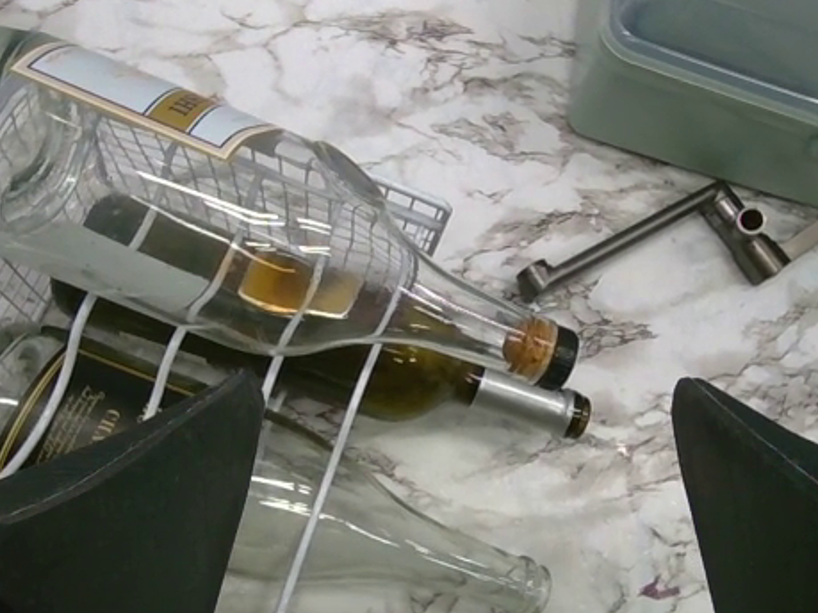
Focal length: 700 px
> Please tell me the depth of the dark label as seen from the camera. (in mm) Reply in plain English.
It's 302 mm away.
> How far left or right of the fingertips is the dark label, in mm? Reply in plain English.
Roughly 162 mm left.
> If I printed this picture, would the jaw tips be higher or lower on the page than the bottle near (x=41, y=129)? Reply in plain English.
In the picture, the jaw tips appear lower than the bottle near (x=41, y=129).
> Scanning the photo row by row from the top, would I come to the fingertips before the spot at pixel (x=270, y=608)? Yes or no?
Yes.
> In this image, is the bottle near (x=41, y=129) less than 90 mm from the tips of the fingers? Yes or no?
no
